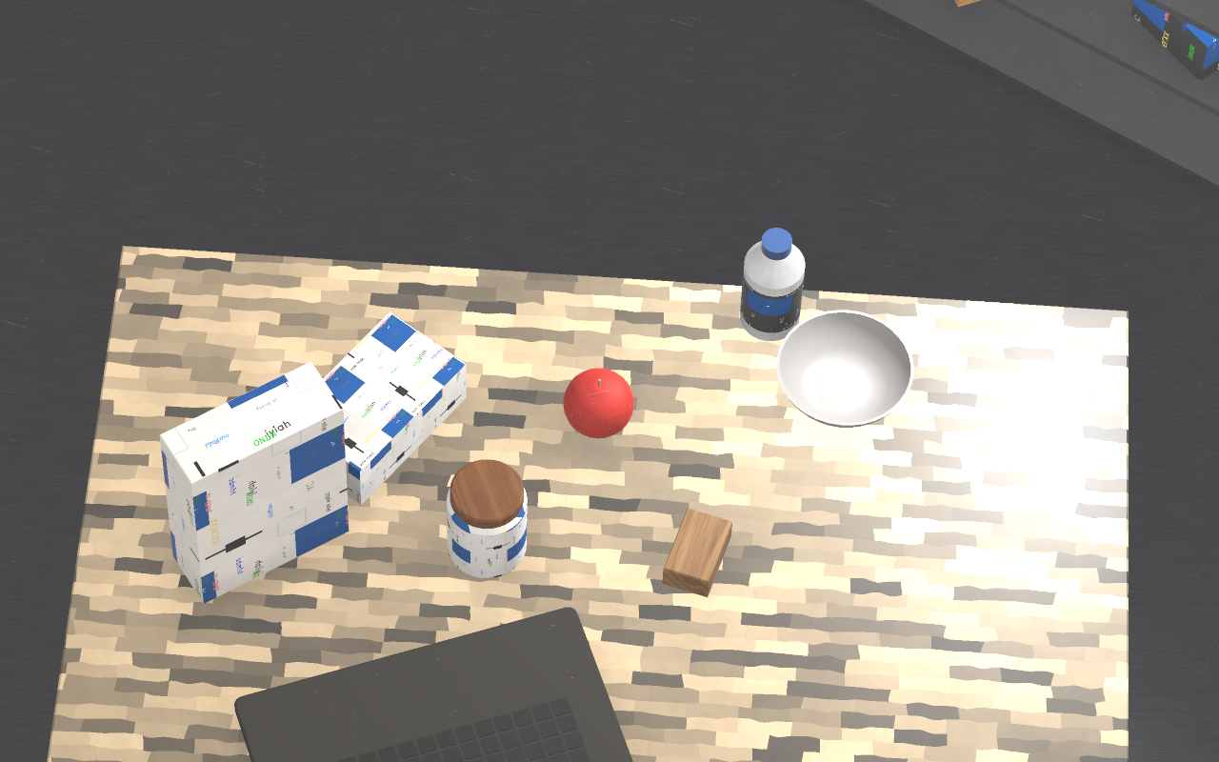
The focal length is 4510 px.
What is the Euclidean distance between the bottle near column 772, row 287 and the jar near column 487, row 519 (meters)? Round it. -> 0.4
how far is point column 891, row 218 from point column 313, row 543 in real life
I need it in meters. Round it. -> 1.2
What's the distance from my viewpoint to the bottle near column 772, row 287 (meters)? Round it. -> 4.4
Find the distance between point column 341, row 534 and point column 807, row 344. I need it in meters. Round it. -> 0.5
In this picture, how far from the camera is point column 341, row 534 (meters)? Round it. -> 4.4
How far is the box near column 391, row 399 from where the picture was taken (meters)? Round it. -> 4.4
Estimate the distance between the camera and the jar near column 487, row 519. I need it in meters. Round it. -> 4.3
